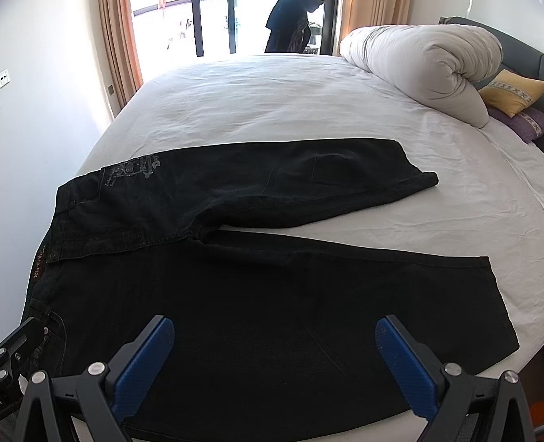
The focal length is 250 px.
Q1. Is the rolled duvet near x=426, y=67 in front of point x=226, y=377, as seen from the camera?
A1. No.

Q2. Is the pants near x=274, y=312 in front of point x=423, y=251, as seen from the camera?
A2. Yes.

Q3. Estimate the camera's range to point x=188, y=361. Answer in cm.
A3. It's about 19.7 cm away.

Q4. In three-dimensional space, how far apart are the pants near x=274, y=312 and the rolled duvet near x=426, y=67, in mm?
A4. I'd say 983 mm.

